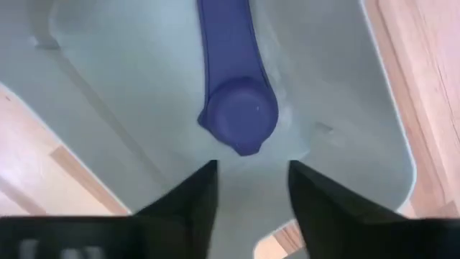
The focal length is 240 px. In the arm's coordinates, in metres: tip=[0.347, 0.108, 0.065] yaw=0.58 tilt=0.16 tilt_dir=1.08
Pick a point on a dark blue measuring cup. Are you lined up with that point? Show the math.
Dark blue measuring cup: pixel (238, 118)
Spot straight below the gripper: (237, 136)
Gap right in the image ≈ 0.000 m
Gap up in the image ≈ 0.012 m
Image right, in the arm's axes = (cos(yaw), sin(yaw)) = (cos(0.58), sin(0.58)) = (0.836, 0.548)
Image up, in the arm's axes = (-sin(yaw), cos(yaw)) = (-0.548, 0.836)
Move = gap right × image right + gap up × image up = 0.000 × (0.836, 0.548) + 0.012 × (-0.548, 0.836) = (-0.007, 0.010) m
Target = tip + move = (0.347, 0.108) + (-0.007, 0.010) = (0.340, 0.118) m
Length of the move = √((-0.007)² + 0.010²) = 0.012 m
Lined up (within 0.02 m)? 0.012 < 0.02, so yes
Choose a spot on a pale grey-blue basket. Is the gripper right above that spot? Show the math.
Pale grey-blue basket: pixel (129, 85)
Spot straight below the gripper: (237, 136)
Gap right in the image ≈ -0.070 m
Gap up in the image ≈ 0.033 m
Image right, in the arm's axes = (cos(yaw), sin(yaw)) = (cos(0.58), sin(0.58)) = (0.836, 0.548)
Image up, in the arm's axes = (-sin(yaw), cos(yaw)) = (-0.548, 0.836)
Move = gap right × image right + gap up × image up = -0.070 × (0.836, 0.548) + 0.033 × (-0.548, 0.836) = (-0.077, -0.011) m
Target = tip + move = (0.347, 0.108) + (-0.077, -0.011) = (0.270, 0.097) m
Length of the move = √((-0.077)² + (-0.011)²) = 0.078 m
Lined up (within 0.02 m)? 0.078 ≥ 0.02, so no
